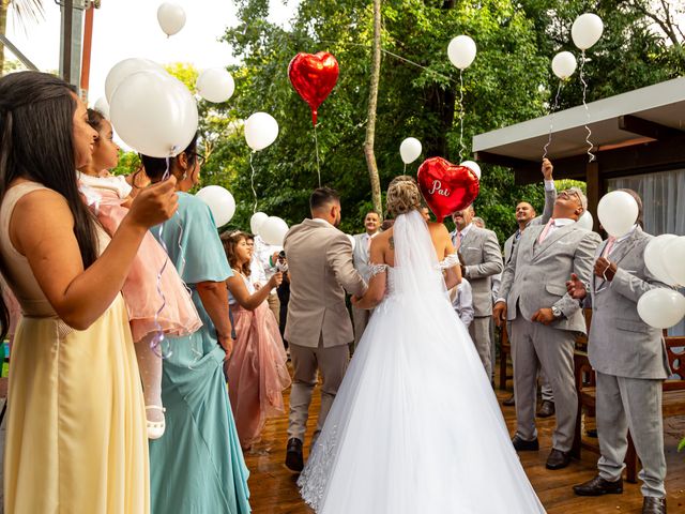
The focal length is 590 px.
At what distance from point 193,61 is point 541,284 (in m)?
35.0

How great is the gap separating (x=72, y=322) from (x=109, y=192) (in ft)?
2.62

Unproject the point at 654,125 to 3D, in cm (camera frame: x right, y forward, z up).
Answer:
(363, 689, 153)

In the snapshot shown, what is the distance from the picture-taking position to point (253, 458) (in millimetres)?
4691

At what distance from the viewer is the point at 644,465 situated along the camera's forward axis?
351 centimetres

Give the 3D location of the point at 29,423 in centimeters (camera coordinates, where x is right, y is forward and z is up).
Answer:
(-74, 140, -39)

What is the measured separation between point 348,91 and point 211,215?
1091 cm

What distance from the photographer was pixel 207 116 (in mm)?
28891

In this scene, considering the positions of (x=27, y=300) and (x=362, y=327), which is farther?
(x=362, y=327)

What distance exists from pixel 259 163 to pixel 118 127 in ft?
42.5

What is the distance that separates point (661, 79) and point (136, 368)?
51.9 feet

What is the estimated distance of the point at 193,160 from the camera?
7.95 ft

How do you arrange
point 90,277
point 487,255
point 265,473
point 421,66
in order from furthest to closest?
1. point 421,66
2. point 487,255
3. point 265,473
4. point 90,277

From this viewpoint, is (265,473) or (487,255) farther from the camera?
(487,255)

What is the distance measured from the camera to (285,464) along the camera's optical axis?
452 centimetres

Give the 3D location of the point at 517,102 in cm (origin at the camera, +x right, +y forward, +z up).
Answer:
(354, 1196, 313)

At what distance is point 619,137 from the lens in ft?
25.1

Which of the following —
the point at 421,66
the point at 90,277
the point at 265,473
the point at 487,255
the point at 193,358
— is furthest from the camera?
the point at 421,66

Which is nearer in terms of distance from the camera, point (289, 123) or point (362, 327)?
point (362, 327)

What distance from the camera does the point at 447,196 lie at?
429 centimetres

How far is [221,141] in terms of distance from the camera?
1778 centimetres

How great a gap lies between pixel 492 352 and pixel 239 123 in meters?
22.1

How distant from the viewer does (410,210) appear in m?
3.93
